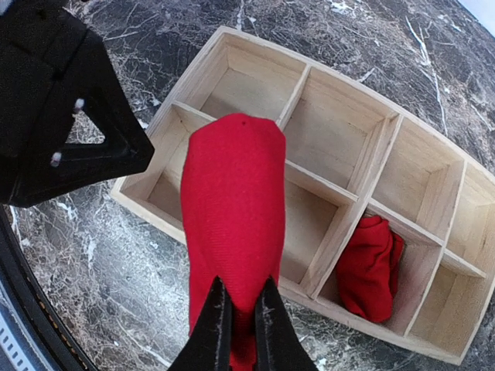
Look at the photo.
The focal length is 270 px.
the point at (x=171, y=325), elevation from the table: 0 mm
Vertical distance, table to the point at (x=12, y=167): 157 mm
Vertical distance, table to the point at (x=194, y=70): 52 mm
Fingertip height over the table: 130 mm
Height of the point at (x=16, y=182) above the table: 153 mm
